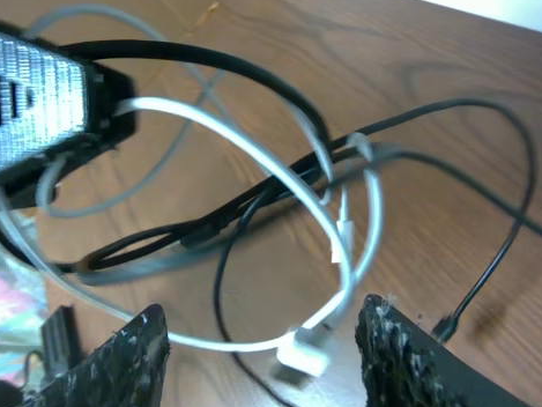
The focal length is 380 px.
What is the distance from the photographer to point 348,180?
0.463m

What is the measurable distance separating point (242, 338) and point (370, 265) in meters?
0.176

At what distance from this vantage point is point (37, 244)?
0.819m

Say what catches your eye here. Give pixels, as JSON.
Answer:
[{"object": "white cable", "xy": [229, 131]}]

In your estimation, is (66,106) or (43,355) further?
(43,355)

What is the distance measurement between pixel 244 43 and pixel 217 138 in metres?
0.210

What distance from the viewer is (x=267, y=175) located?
0.535 meters

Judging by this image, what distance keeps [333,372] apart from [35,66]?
379 mm

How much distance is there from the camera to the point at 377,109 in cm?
48.5

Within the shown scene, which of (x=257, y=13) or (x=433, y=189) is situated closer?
(x=433, y=189)

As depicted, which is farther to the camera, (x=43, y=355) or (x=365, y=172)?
(x=43, y=355)

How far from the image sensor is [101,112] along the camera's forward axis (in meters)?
0.086

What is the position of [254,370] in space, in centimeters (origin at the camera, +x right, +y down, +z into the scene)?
(-1.9, 18.9, 42.5)

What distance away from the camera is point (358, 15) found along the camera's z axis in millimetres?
573

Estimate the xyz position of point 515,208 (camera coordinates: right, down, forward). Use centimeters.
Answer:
(22.6, 0.5, 35.8)

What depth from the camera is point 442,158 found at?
414 millimetres

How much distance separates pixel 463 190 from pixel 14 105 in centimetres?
39.7

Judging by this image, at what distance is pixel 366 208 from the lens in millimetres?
435
